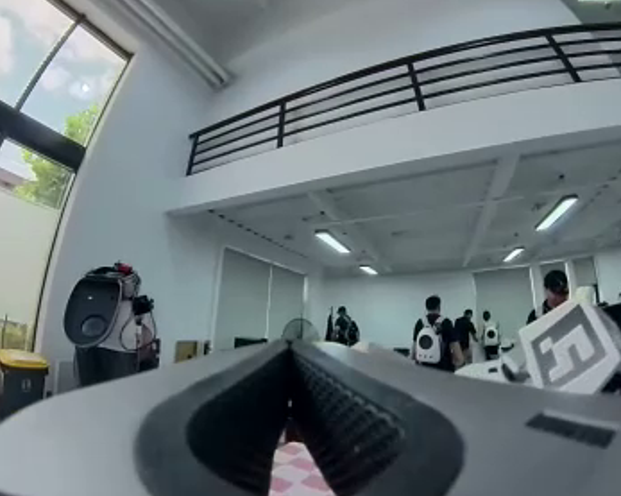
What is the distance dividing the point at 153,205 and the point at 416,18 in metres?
4.035

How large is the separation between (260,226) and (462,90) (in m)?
3.527

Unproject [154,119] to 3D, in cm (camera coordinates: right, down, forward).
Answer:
(-212.6, -172.9, 305.0)

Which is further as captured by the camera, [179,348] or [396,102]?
[179,348]

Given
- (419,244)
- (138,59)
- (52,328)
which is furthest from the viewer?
(419,244)

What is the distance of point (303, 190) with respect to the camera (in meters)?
2.613

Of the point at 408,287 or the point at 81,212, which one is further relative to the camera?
the point at 408,287

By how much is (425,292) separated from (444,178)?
415.8 centimetres

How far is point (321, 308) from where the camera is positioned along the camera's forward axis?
711.8 centimetres

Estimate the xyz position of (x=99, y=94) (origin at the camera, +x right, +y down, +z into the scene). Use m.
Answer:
(-2.717, -1.922, 2.504)

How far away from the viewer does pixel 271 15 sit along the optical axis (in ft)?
11.285

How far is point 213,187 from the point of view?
2.943 meters

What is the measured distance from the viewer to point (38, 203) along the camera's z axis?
6.578 ft

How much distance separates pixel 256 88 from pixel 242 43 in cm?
114.3

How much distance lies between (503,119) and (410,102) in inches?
35.79

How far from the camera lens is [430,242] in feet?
16.003

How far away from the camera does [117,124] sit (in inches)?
101.85

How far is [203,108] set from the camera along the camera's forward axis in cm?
381.8

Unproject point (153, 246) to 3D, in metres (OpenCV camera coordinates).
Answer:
(-1.964, 0.021, 3.063)

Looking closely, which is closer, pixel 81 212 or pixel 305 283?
pixel 81 212

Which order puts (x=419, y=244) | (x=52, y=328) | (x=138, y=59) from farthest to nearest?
1. (x=419, y=244)
2. (x=138, y=59)
3. (x=52, y=328)

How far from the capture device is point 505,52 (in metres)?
1.964

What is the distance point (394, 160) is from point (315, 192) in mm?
959
